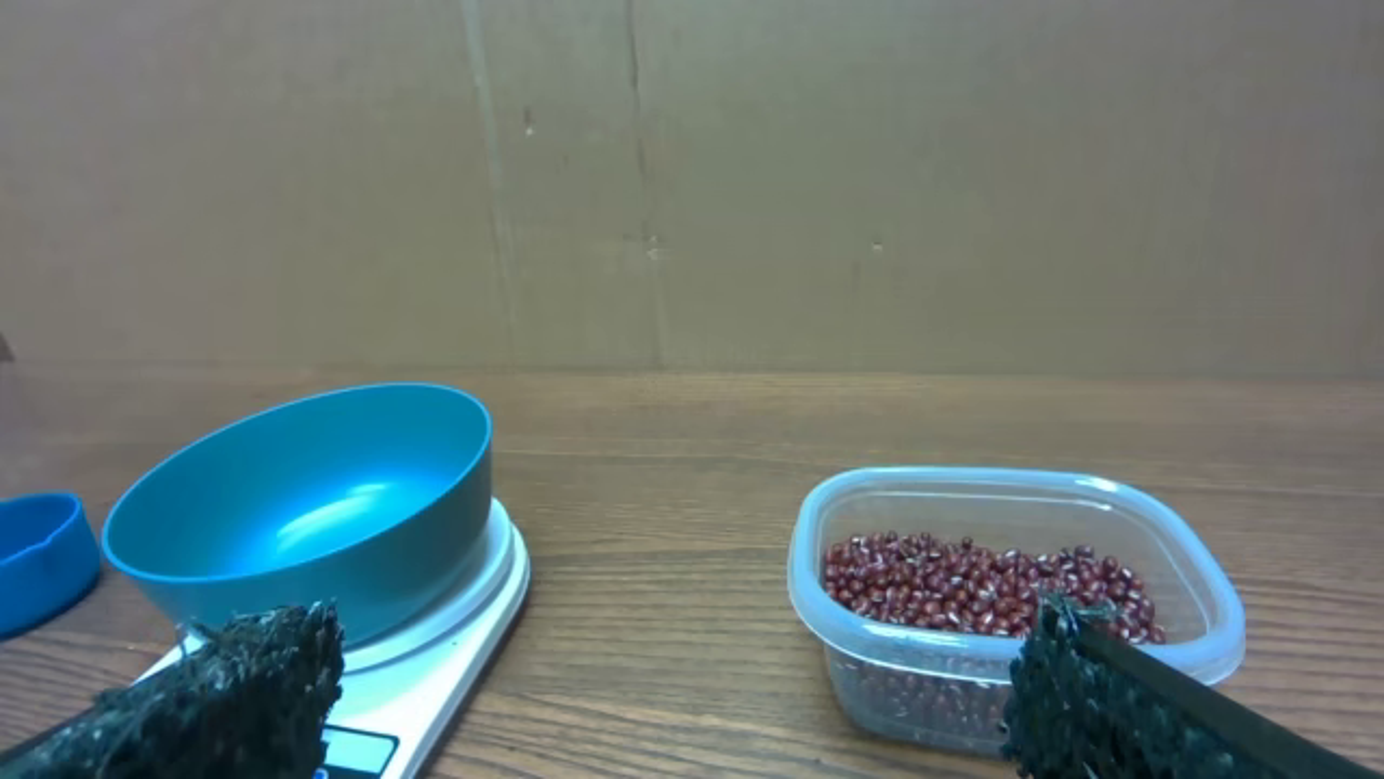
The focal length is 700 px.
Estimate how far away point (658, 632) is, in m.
0.355
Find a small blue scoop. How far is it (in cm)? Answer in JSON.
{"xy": [50, 559], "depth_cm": 38.9}
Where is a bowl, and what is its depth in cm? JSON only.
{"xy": [318, 505], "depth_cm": 39.5}
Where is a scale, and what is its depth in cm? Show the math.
Pixel: (411, 678)
Endpoints: (391, 629), (475, 684)
Size in the image = √((475 - 391)² + (684 - 629)²) = 100 px
Actual size ≈ 4.5 cm
Depth = focal length × actual size / size in the image = 700 × 4.5 / 100 = 31.5 cm
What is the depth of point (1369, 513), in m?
0.394
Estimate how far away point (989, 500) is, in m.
0.331
